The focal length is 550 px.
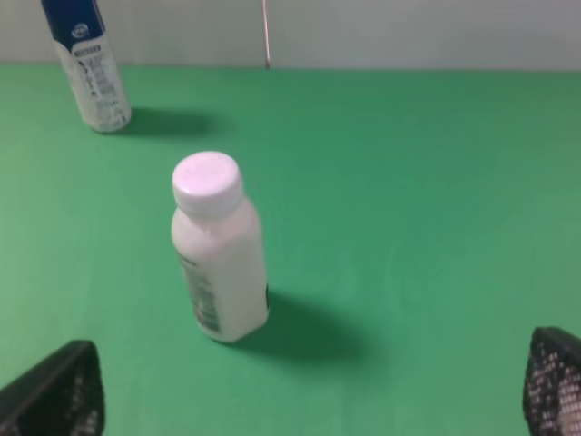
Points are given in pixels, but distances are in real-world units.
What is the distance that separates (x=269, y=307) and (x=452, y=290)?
143mm

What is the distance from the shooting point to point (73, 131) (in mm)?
582

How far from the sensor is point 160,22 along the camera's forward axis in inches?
24.67

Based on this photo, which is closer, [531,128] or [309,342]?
[309,342]

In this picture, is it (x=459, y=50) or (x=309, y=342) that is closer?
(x=309, y=342)

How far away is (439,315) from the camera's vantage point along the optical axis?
41.7 centimetres

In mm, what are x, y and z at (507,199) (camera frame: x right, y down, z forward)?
(193, -19, 500)

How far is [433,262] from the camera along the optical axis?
452 millimetres

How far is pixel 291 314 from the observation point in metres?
0.422

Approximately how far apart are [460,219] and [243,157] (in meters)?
0.215

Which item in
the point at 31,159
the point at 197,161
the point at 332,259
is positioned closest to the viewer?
the point at 197,161

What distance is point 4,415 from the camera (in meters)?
0.092

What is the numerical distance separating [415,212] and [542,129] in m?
0.185

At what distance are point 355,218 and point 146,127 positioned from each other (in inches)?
9.84

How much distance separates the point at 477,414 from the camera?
1.200 feet

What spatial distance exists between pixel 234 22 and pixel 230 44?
0.091 ft

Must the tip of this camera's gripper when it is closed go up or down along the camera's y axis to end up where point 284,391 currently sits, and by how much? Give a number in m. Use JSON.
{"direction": "down", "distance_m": 0.088}

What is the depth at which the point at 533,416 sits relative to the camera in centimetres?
12.1

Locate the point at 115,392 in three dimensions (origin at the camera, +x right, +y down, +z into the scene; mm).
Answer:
(-121, 119, 385)

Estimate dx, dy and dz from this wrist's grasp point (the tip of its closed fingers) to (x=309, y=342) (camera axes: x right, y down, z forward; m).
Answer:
(0.010, 0.060, 0.285)

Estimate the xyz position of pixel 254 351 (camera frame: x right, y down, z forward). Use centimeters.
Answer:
(-2.7, 9.5, 40.2)

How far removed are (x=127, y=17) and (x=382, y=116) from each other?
30.6cm

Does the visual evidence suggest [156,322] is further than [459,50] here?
No

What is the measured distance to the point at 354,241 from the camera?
1.541 feet

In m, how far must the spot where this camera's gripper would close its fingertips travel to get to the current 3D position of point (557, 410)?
0.052

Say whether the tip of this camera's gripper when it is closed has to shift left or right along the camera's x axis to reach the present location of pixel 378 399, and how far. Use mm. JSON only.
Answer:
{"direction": "right", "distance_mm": 56}

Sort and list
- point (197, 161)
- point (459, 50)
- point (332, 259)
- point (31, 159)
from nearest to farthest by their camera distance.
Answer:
point (197, 161)
point (332, 259)
point (31, 159)
point (459, 50)
